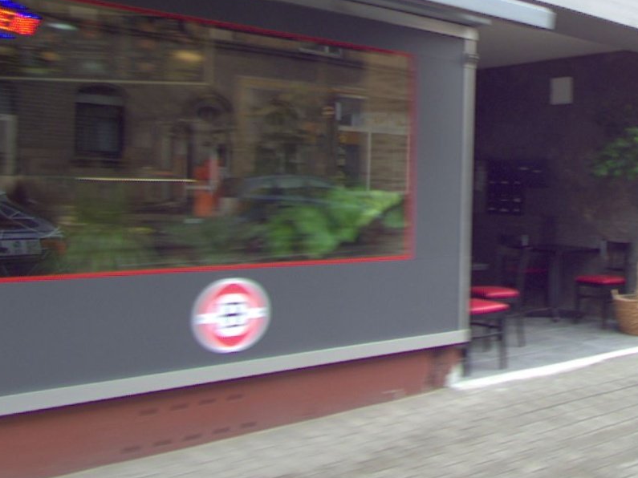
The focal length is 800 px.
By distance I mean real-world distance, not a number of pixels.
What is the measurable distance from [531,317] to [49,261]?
17.1 ft

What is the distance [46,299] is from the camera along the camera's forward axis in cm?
408

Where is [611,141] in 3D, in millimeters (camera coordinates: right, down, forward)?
(2811, -897, 7283)

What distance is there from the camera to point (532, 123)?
9.06 metres

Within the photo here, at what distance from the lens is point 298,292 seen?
188 inches

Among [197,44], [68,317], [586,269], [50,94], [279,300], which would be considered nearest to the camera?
[68,317]

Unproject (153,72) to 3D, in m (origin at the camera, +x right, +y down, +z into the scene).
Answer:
(-1.42, -1.43, 7.48)

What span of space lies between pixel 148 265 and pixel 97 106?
676cm

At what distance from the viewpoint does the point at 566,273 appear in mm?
8663

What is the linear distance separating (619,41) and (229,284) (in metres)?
4.31

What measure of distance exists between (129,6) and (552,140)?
19.2ft

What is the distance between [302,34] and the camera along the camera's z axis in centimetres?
463

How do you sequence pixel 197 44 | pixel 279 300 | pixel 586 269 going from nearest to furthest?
pixel 279 300 < pixel 197 44 < pixel 586 269

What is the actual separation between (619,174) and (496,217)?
6.70 ft

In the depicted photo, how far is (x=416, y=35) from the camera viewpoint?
16.7ft

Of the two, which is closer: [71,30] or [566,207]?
[71,30]

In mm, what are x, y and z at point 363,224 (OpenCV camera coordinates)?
(332, -102, 5851)

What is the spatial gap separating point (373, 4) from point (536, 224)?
489 centimetres

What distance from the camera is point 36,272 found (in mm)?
4426

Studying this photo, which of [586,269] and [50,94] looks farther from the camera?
[50,94]

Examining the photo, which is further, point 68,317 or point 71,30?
point 71,30

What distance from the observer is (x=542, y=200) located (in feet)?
29.5

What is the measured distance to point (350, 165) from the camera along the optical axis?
5983 millimetres
